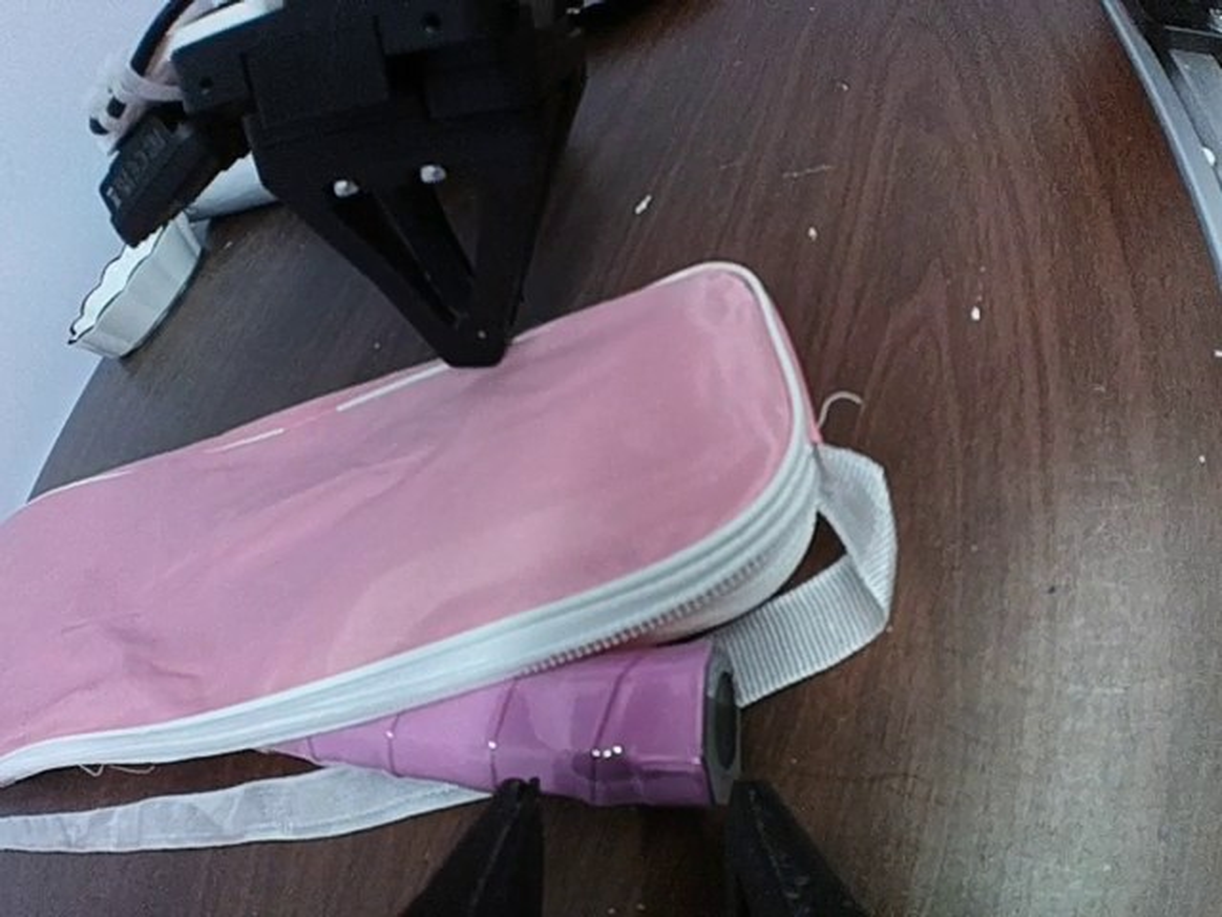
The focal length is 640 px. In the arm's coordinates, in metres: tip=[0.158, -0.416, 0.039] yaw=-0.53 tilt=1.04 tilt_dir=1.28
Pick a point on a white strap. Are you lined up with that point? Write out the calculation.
White strap: at (841, 581)
Spot straight below the gripper: (683, 816)
Offset right in the image ≈ 0.035 m
Offset up in the image ≈ 0.045 m
Image right, in the arm's axes = (cos(yaw), sin(yaw)) = (cos(-0.53), sin(-0.53)) = (0.863, -0.506)
Image up, in the arm's axes = (-sin(yaw), cos(yaw)) = (0.506, 0.863)
Move = offset right * image right + offset up * image up = 0.035 * (0.863, -0.506) + 0.045 * (0.506, 0.863) = (0.053, 0.021) m
Target = tip + move = (0.158, -0.416) + (0.053, 0.021) = (0.211, -0.395) m
Length of the move = sqrt(0.053^2 + 0.021^2) = 0.057 m
Lined up (within 0.02 m)? 0.057 >= 0.02, so no
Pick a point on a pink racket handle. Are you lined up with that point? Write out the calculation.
Pink racket handle: at (554, 736)
Spot straight below the gripper: (683, 816)
Offset right in the image ≈ -0.016 m
Offset up in the image ≈ 0.014 m
Image right, in the arm's axes = (cos(yaw), sin(yaw)) = (cos(-0.53), sin(-0.53)) = (0.863, -0.506)
Image up, in the arm's axes = (-sin(yaw), cos(yaw)) = (0.506, 0.863)
Move = offset right * image right + offset up * image up = -0.016 * (0.863, -0.506) + 0.014 * (0.506, 0.863) = (-0.007, 0.020) m
Target = tip + move = (0.158, -0.416) + (-0.007, 0.020) = (0.151, -0.396) m
Length of the move = sqrt((-0.007)^2 + 0.020^2) = 0.021 m
Lined up (within 0.02 m)? 0.021 >= 0.02, so no
